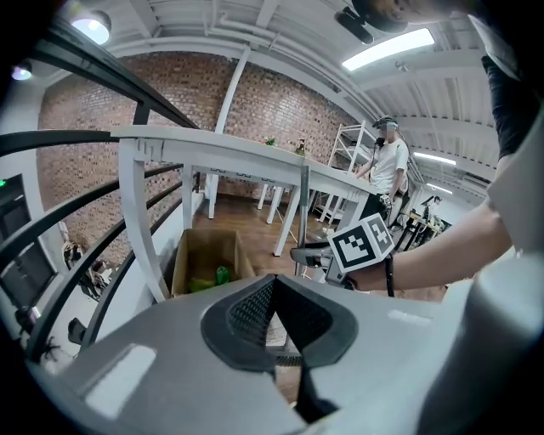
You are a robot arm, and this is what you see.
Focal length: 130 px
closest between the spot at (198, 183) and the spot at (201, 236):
The spot at (201, 236)
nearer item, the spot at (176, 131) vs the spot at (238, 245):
The spot at (176, 131)
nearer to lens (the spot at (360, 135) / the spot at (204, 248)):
The spot at (204, 248)
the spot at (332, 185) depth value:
15 inches
